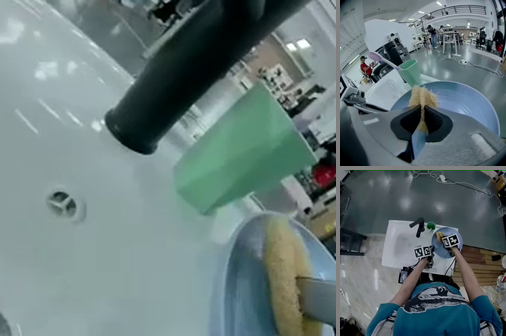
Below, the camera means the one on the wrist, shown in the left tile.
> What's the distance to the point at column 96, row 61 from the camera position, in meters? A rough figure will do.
0.21 meters
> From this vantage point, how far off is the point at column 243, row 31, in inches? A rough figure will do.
5 inches
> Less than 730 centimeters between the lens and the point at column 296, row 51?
Yes
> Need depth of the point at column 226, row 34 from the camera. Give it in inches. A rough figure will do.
5 inches
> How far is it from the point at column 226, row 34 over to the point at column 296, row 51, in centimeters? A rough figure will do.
601 centimeters
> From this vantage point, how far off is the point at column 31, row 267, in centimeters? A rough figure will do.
9 centimeters
